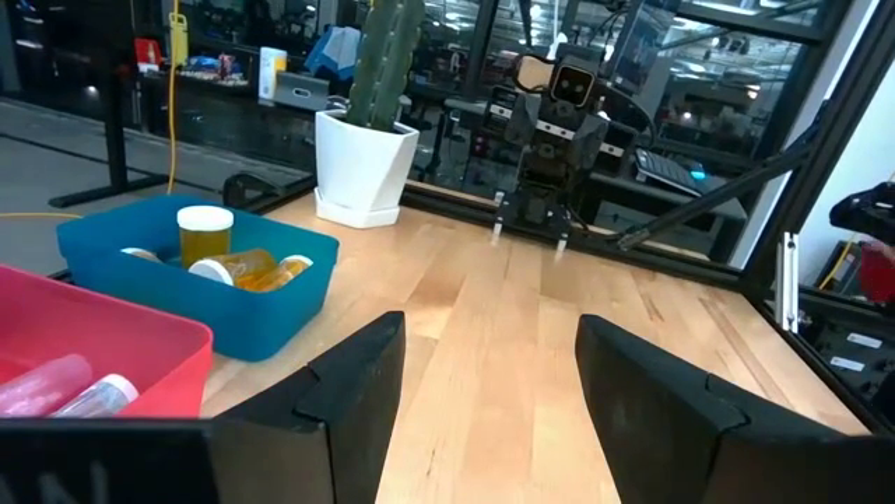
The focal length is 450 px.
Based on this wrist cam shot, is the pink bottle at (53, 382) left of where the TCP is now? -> yep
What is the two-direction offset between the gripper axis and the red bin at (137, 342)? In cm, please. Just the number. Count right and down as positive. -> (-20.9, 9.2)
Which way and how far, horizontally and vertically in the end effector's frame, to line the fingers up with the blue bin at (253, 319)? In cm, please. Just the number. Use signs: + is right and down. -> (-15.7, 10.3)
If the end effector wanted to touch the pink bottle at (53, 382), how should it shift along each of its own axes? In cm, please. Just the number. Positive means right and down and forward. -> (-24.4, 10.4, 12.5)
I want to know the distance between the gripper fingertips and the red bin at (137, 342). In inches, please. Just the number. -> 10.8
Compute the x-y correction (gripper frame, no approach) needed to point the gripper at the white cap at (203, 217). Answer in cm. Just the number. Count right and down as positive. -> (-24.4, 5.4)
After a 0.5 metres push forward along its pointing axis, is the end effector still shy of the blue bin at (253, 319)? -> nope
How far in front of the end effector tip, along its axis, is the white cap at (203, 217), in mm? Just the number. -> 312
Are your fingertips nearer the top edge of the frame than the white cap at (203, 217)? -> nope
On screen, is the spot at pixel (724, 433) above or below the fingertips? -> below
